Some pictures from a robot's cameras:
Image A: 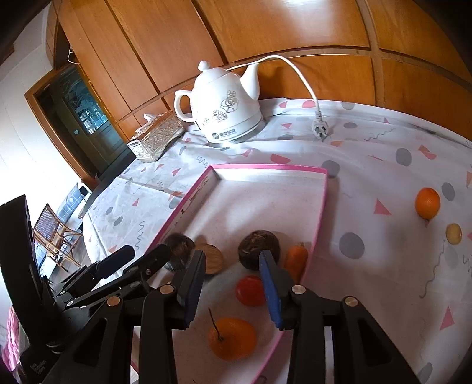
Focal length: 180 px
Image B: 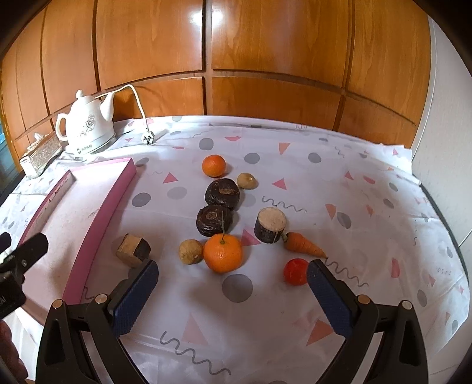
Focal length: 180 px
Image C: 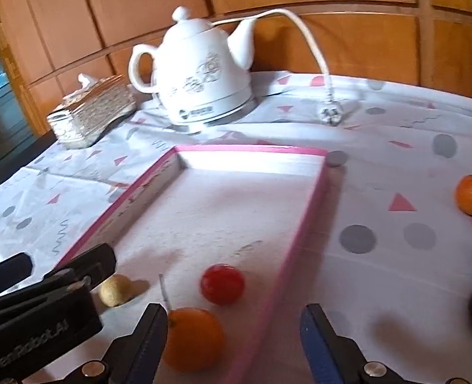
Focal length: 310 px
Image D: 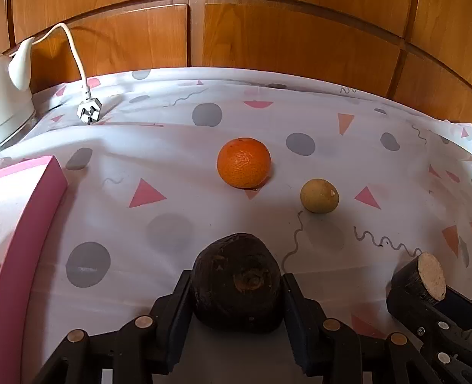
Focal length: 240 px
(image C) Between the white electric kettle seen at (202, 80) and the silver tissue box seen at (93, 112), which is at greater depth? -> silver tissue box
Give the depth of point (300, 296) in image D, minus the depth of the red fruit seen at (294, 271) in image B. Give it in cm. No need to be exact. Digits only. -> -7
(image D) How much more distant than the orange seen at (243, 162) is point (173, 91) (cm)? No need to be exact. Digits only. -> 16
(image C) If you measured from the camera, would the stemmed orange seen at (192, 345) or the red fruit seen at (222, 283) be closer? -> stemmed orange
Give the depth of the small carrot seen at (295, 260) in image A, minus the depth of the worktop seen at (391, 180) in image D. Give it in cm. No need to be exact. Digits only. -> -6
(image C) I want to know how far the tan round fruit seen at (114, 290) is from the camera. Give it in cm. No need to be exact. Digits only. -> 21
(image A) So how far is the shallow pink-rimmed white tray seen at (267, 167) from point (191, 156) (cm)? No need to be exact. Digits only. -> 22
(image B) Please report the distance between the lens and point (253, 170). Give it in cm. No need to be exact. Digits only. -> 32
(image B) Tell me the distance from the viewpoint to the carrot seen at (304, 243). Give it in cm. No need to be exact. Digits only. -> 20
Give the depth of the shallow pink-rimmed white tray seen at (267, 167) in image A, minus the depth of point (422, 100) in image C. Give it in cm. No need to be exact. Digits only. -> -15
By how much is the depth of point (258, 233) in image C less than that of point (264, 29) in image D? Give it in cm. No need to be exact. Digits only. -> 6
